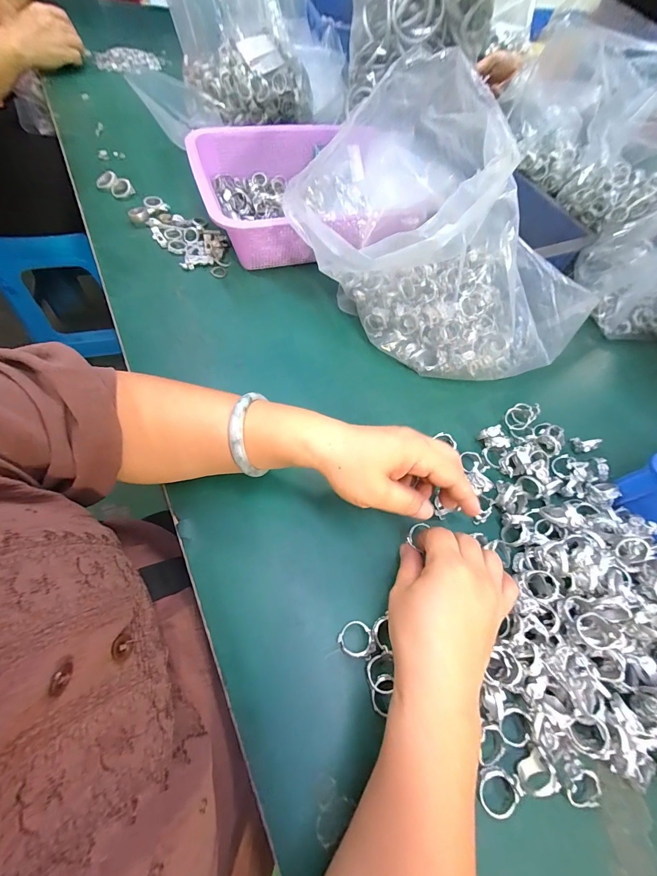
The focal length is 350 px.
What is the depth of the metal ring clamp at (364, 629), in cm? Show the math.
Edges: (337, 640), (373, 640)
Actual span ≈ 2.8 cm
Apparent span = 373 − 337 = 36 px
Distance = focal length × actual span / apparent span = 350 × 2.8 / 36 = 27.2 cm
